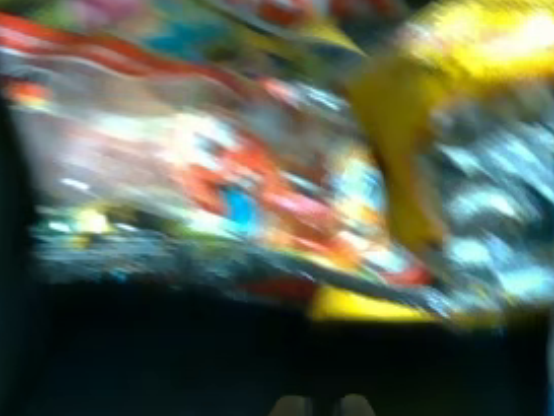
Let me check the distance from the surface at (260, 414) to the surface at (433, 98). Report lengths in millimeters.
99 millimeters
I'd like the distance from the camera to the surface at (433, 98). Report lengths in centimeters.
15.9 centimeters, roughly.
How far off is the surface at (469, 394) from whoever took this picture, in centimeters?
18.8 centimeters, roughly.
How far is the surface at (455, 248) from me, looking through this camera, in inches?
6.4 inches from the camera.
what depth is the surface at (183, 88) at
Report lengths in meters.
That's 0.144 meters.
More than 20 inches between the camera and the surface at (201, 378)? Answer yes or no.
No
